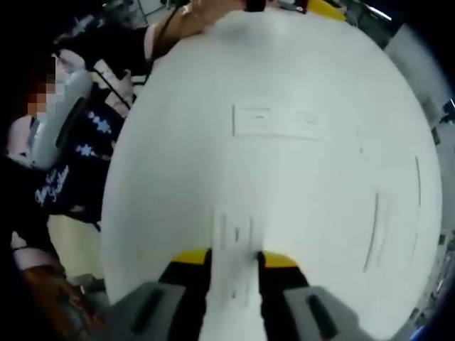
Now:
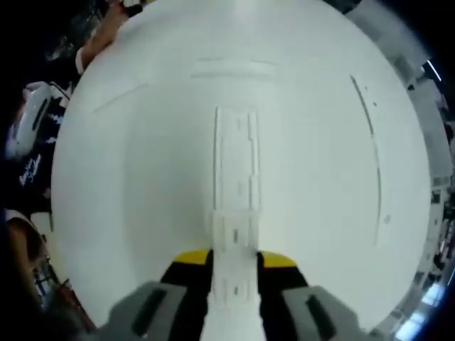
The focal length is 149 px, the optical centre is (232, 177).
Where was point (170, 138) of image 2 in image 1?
[347, 236]
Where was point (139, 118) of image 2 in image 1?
[322, 209]
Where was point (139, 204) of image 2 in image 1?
hidden
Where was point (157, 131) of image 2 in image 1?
[339, 228]
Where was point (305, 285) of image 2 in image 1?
on the gripper
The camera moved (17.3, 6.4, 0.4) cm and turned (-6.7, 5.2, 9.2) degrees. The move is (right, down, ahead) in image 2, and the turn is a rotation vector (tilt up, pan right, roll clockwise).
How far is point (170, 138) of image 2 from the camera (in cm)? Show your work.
Match in image 1: (347, 236)
Lens distortion: too large to triangulate
Estimated depth ≈ 12.5 cm
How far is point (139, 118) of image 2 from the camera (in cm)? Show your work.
Match in image 1: (322, 209)
Lens distortion: too large to triangulate
Estimated depth ≈ 12.5 cm
